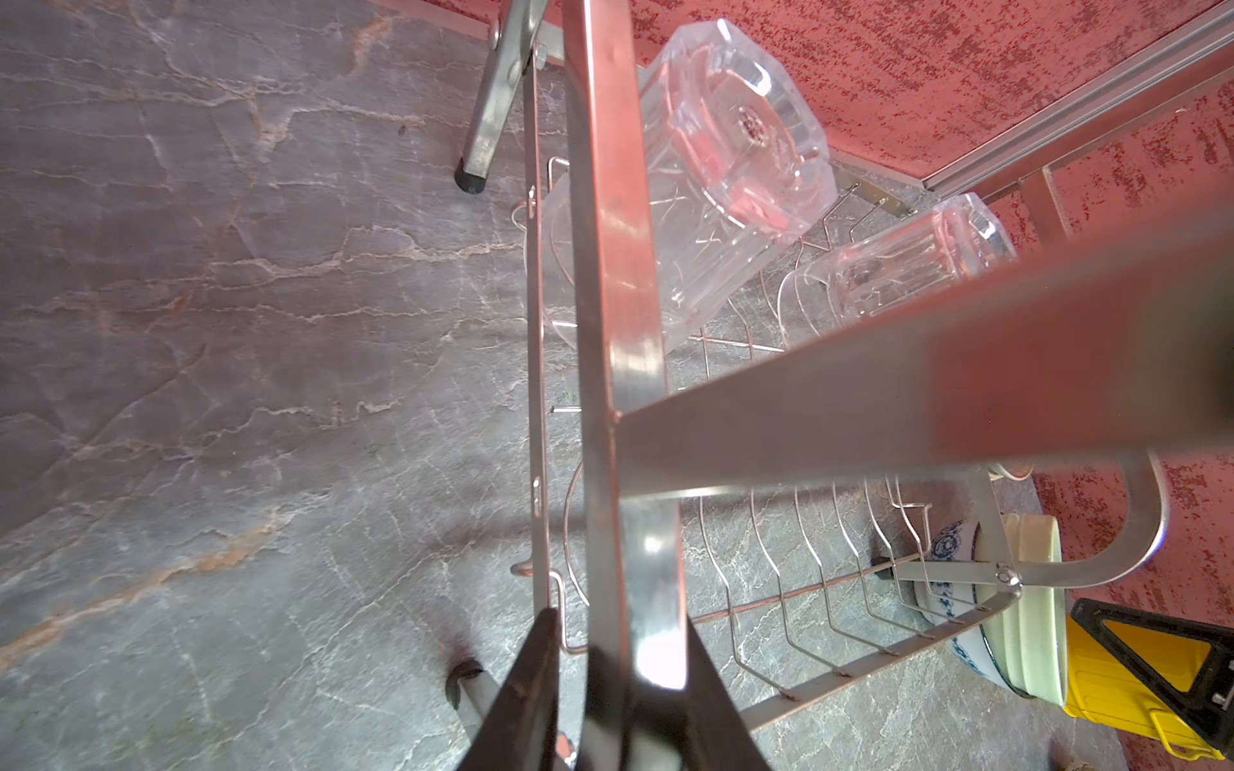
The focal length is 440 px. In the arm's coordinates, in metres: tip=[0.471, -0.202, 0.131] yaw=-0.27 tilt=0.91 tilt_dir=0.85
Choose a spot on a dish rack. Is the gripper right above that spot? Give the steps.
Dish rack: pixel (653, 678)
Where the gripper would land: (475, 587)
Gap right in the image ≈ -0.009 m, ignoring height (the point only appears right of the landing spot because of the viewpoint)
Gap up in the image ≈ 0.000 m
Image right, in the arm's axes = (cos(yaw), sin(yaw)) = (cos(-0.27), sin(-0.27)) = (0.964, -0.267)
Image up, in the arm's axes = (-sin(yaw), cos(yaw)) = (0.267, 0.964)
Move = gap right · image right + gap up · image up = -0.009 · (0.964, -0.267) + 0.000 · (0.267, 0.964) = (-0.009, 0.002) m
Target = tip + move = (0.471, -0.202) + (-0.009, 0.002) = (0.462, -0.200) m
Length of the move = √((-0.009)² + 0.002²) = 0.009 m
Lined up (within 0.02 m)? 0.009 < 0.02, so yes
